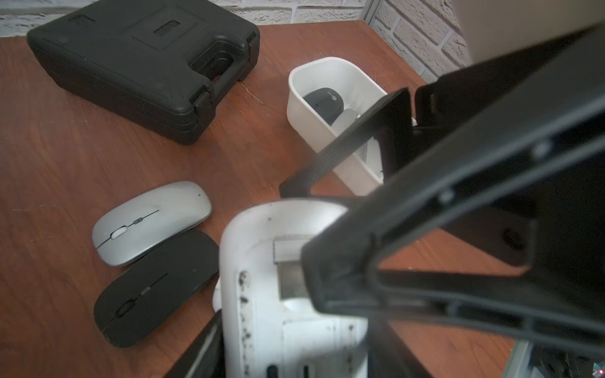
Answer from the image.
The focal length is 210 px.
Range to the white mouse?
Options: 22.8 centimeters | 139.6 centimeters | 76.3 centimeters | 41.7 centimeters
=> 22.8 centimeters
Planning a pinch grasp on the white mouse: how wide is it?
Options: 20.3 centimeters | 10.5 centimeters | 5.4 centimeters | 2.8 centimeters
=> 5.4 centimeters
